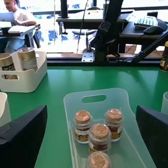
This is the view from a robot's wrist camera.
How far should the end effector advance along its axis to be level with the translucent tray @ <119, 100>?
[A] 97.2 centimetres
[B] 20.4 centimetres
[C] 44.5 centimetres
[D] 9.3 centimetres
B

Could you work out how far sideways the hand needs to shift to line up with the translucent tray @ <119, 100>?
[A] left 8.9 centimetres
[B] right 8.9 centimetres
B

